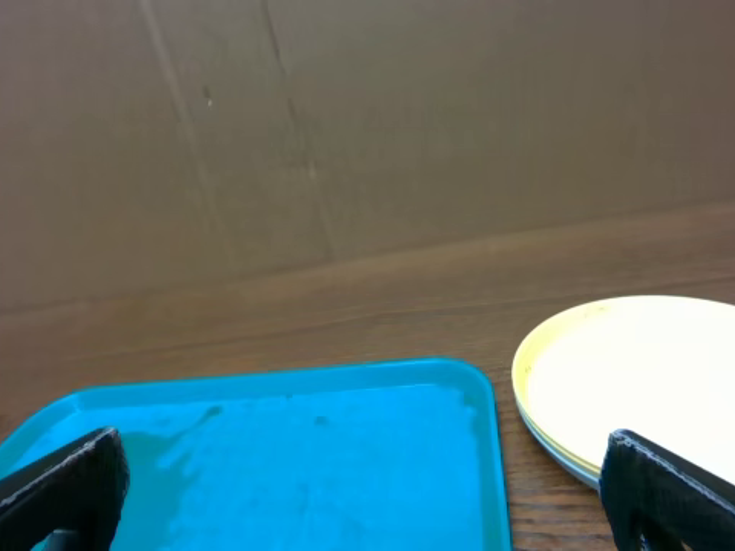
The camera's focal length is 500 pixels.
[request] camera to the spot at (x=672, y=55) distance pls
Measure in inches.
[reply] ~19.5 inches.
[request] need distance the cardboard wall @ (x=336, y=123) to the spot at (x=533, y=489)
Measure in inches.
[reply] ~17.0 inches.
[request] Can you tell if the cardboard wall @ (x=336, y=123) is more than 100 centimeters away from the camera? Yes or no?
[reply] No.
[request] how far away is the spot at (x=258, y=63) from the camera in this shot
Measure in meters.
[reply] ~0.552 meters.
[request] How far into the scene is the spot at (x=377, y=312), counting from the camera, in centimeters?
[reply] ~50.7 centimeters.
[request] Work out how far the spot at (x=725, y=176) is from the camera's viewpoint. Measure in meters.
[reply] ~0.540 meters.
